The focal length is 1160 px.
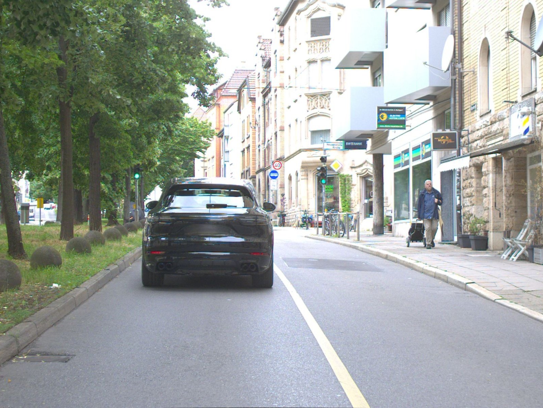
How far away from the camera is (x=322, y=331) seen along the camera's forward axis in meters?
12.5

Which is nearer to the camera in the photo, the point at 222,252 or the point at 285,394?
the point at 285,394

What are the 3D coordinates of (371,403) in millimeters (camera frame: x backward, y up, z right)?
(-8370, -1422, 717)

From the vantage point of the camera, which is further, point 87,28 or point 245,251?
point 245,251

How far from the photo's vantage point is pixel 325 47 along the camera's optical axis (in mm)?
72769

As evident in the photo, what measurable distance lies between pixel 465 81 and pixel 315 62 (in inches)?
1663

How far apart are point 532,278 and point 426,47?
545 inches

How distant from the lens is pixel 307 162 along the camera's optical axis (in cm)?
7555

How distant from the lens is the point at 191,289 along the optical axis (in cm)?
1732

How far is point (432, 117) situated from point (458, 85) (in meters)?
5.74

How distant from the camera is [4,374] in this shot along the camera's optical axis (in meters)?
9.41

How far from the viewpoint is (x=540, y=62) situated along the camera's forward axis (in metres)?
25.4

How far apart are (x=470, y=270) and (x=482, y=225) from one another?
7030 millimetres

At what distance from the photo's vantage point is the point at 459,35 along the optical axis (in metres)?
31.4

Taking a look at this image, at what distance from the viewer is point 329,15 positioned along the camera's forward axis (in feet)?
239

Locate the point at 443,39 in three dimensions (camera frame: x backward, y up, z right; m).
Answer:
(-31.26, 4.37, 4.60)

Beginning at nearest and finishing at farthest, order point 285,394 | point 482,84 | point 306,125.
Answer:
point 285,394, point 482,84, point 306,125

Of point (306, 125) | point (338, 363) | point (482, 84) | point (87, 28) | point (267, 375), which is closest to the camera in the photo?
point (267, 375)

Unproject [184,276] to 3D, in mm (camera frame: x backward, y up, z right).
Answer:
(-17061, -1064, -1278)

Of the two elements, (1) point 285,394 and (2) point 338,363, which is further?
(2) point 338,363

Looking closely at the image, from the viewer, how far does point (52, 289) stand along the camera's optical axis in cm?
1545

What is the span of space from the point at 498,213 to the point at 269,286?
500 inches

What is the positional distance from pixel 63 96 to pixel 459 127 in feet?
39.4
